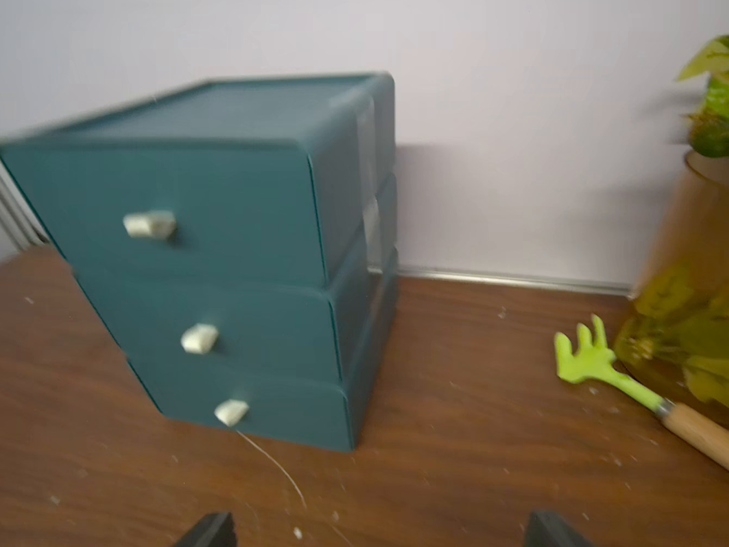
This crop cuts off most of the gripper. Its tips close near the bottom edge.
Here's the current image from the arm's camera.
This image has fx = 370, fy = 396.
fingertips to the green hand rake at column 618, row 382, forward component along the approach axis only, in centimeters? Approximately 22.2cm.
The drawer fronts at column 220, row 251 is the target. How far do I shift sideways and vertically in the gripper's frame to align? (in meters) 0.086m to the left, 0.029m up.
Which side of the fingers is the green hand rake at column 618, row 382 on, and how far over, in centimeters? 23.2cm to the right.
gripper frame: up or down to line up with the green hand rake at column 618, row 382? Down.
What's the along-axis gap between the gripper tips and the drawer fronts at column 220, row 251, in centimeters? Approximately 14.6cm.
